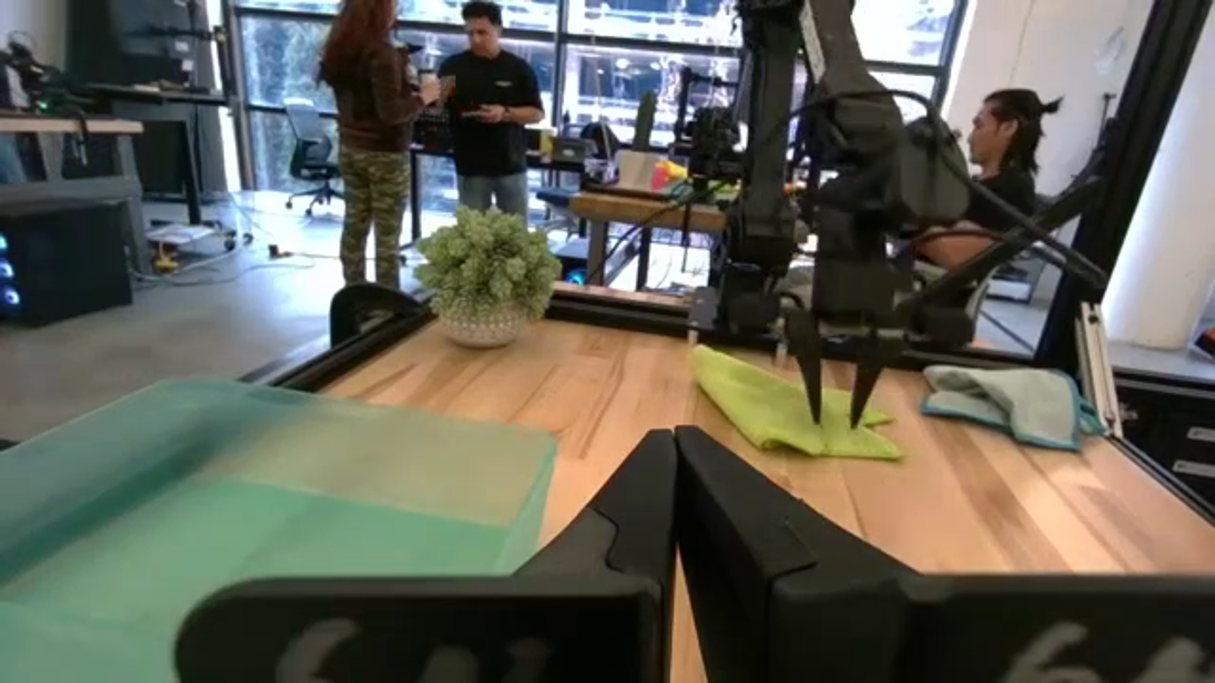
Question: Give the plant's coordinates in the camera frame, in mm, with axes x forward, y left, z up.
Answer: (610, 121, 75)

